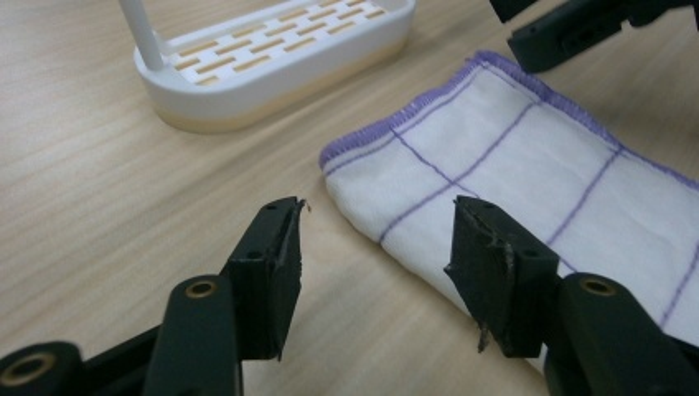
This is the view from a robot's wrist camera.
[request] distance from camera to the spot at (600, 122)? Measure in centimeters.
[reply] I'd estimate 20.2 centimeters.
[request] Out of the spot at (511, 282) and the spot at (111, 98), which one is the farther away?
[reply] The more distant is the spot at (111, 98).
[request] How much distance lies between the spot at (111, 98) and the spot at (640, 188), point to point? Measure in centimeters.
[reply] That's roughly 26.8 centimeters.
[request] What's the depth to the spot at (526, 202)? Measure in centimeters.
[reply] 16.4 centimeters, roughly.
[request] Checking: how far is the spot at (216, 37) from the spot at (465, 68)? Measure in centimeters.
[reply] Looks like 14.0 centimeters.
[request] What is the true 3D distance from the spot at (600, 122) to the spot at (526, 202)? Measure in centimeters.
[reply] Straight line: 8.5 centimeters.
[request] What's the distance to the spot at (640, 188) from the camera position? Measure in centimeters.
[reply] Roughly 17.5 centimeters from the viewpoint.
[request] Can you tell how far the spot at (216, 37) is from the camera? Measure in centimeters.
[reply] It's about 19.6 centimeters away.
